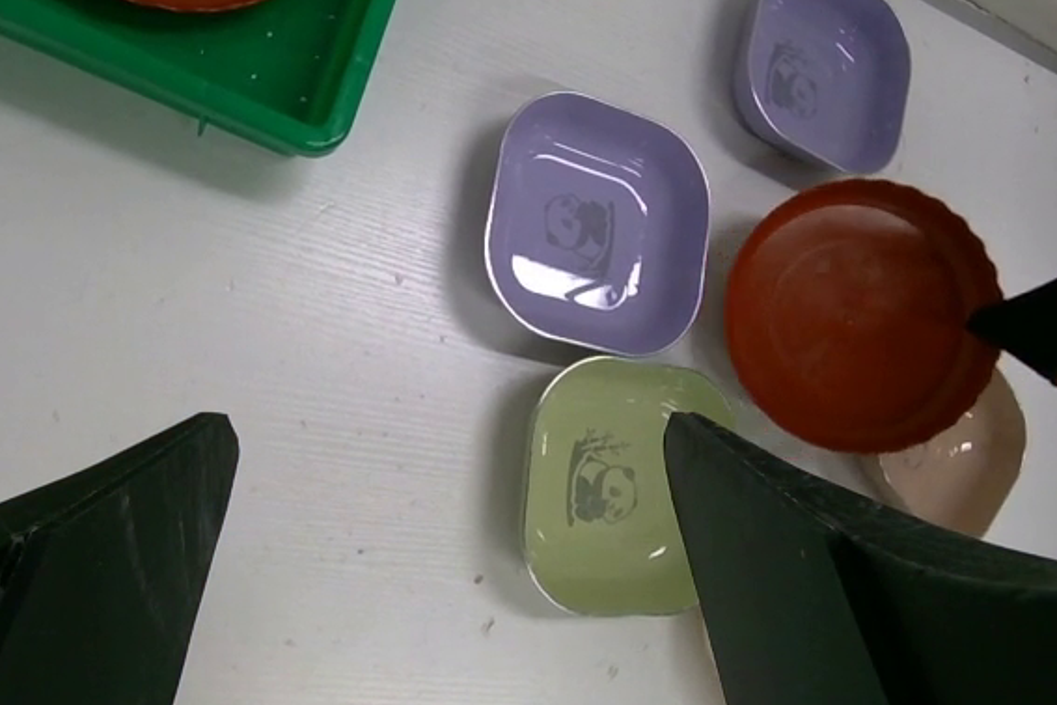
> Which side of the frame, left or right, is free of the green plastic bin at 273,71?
right
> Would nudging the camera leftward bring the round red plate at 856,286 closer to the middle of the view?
no
